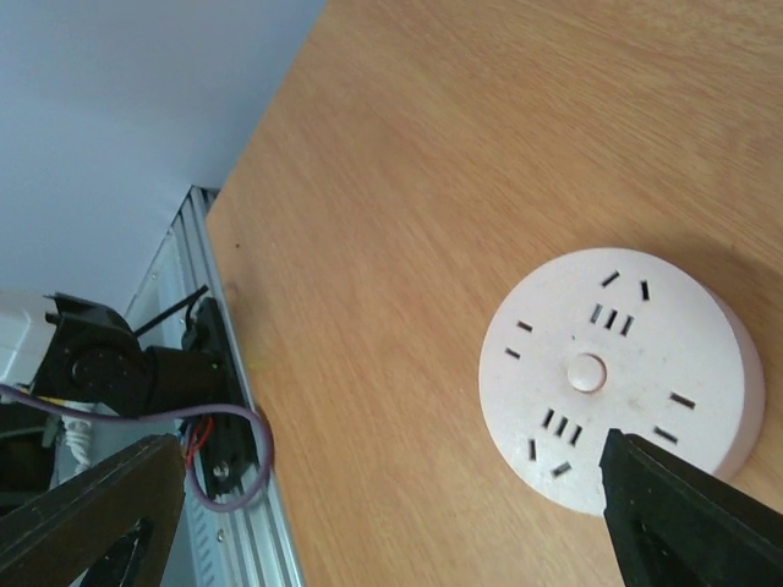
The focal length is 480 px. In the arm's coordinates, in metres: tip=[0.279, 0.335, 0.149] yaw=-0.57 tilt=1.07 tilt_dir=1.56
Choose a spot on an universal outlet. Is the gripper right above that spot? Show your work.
Universal outlet: at (607, 339)
Going straight down, the gripper lands at: (639, 472)
Gap right in the image ≈ 0.007 m (as if seen from straight overhead; perspective puts the point's pixel left of the landing spot)
Gap up in the image ≈ 0.046 m
Image right, in the arm's axes = (cos(yaw), sin(yaw)) = (cos(-0.57), sin(-0.57)) = (0.842, -0.540)
Image up, in the arm's axes = (-sin(yaw), cos(yaw)) = (0.540, 0.842)
Move = gap right × image right + gap up × image up = 0.007 × (0.842, -0.540) + 0.046 × (0.540, 0.842) = (0.031, 0.035) m
Target = tip + move = (0.279, 0.335) + (0.031, 0.035) = (0.310, 0.370) m
Distance to move = √(0.031² + 0.035²) = 0.047 m
Lined up (within 0.02 m)? 0.047 ≥ 0.02, so no
